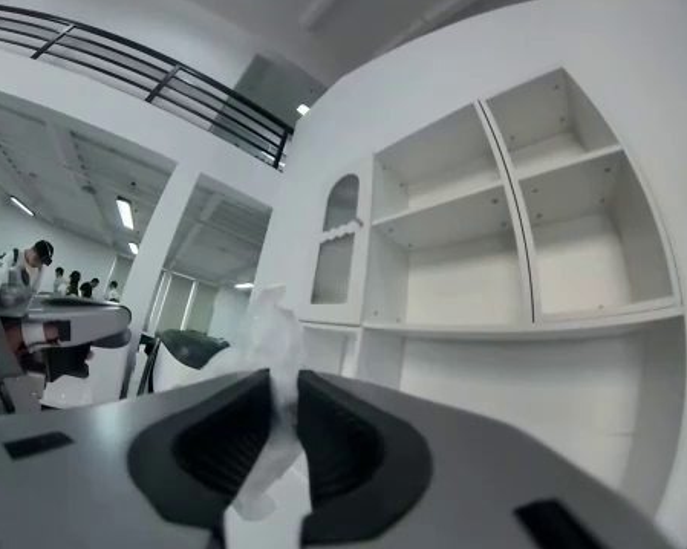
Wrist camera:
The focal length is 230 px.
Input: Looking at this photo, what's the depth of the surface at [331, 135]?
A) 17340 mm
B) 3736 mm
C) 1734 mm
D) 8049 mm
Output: C)
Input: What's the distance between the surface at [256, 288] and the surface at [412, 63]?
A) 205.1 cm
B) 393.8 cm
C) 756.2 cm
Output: A)
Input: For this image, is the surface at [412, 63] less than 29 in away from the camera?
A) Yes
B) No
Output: B)
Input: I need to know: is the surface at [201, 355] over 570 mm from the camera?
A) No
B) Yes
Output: B)
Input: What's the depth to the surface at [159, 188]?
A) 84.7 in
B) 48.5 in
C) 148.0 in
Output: A)
